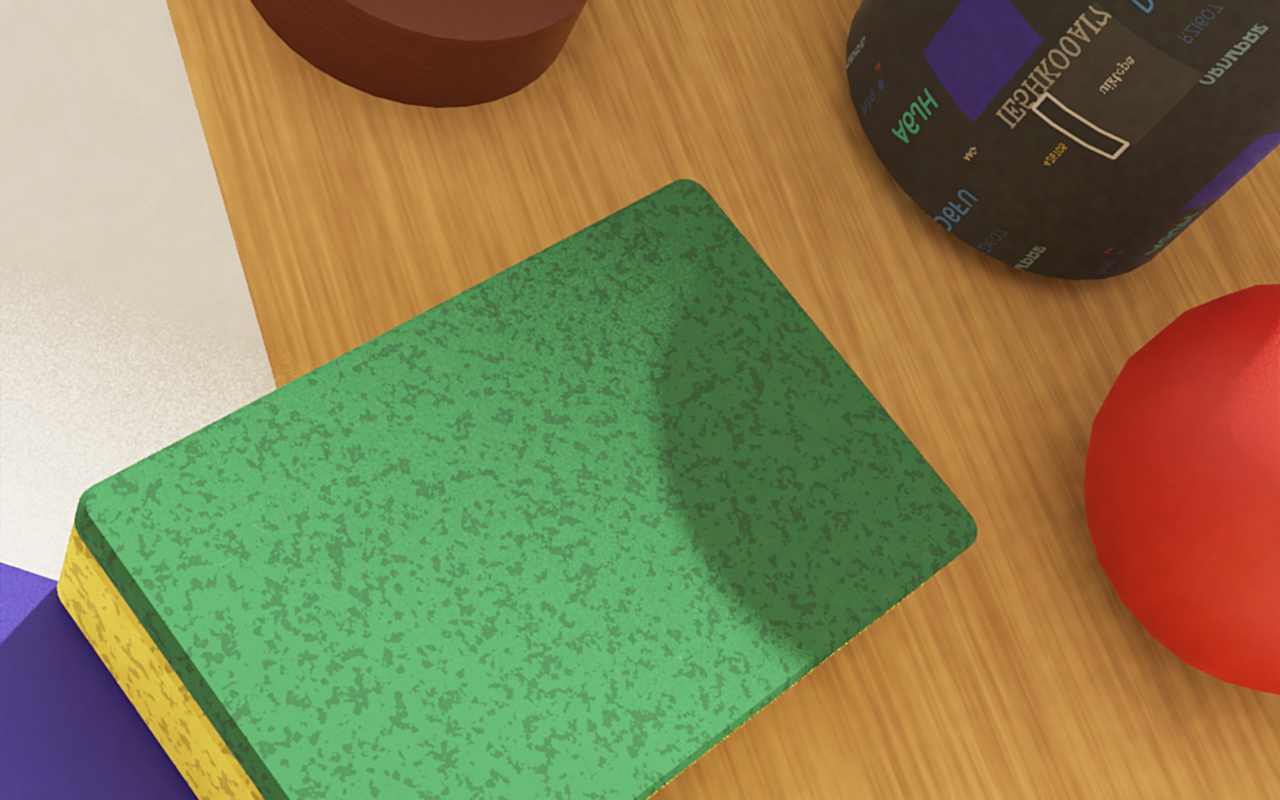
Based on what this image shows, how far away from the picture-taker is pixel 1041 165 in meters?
0.321

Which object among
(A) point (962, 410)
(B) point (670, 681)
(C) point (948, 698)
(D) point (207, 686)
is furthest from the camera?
(A) point (962, 410)

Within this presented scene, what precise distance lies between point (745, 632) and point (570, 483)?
0.032m

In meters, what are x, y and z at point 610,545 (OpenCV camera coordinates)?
(-0.004, 0.020, 0.256)

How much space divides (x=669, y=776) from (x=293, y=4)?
0.481 ft

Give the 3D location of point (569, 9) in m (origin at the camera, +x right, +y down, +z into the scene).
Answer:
(-0.012, -0.068, 0.316)

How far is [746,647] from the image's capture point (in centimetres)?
25.7

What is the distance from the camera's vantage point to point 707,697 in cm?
25.1

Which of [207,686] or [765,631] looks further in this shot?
[765,631]

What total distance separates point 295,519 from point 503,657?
0.033 meters

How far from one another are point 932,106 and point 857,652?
0.100 metres

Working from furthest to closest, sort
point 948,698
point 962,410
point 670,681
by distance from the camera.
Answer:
point 962,410 → point 948,698 → point 670,681

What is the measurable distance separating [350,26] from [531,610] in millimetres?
112

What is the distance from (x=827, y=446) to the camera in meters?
0.278

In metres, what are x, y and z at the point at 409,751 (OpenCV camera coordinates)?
(-0.029, 0.045, 0.232)

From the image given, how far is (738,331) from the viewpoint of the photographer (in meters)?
0.282

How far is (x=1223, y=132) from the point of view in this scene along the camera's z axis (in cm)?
30.8

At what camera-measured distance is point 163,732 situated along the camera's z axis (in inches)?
9.68

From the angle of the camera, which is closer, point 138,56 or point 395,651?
point 395,651

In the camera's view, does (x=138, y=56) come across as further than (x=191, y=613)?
Yes

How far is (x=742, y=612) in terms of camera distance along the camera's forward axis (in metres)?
0.259

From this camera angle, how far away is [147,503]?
0.235 metres

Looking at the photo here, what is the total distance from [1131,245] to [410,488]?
158 millimetres
